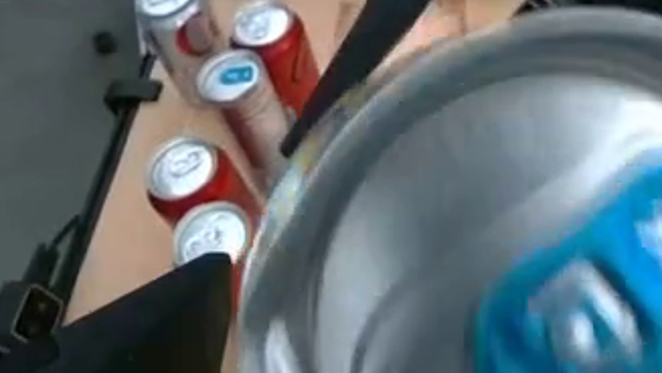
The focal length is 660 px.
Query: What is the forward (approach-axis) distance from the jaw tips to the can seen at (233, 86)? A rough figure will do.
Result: 38 cm
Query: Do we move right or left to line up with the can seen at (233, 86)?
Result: Left
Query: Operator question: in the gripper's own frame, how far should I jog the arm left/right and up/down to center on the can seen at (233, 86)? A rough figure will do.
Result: Left 13 cm; down 6 cm
